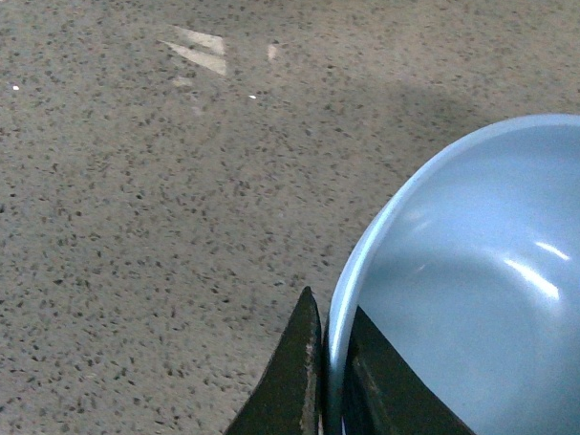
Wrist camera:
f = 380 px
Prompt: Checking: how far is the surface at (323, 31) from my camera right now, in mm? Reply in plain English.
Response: Its depth is about 182 millimetres.

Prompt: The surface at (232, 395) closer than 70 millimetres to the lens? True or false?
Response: false

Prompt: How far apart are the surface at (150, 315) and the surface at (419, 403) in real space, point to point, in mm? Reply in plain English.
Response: Straight line: 112 millimetres.

